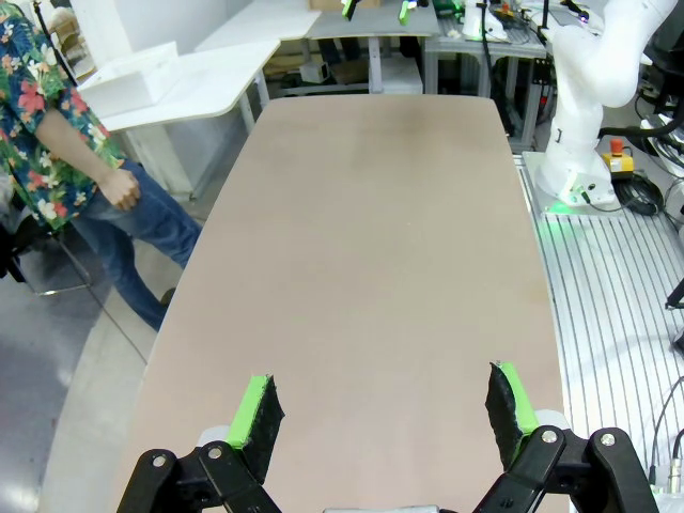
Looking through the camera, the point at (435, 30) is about 1.58 metres away.
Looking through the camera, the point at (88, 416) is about 1.42 metres away.
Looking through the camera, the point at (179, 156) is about 2.02 metres away.
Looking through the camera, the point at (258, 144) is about 0.86 metres away.
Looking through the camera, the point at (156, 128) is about 1.84 metres away.
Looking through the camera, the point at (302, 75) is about 2.29 metres away.
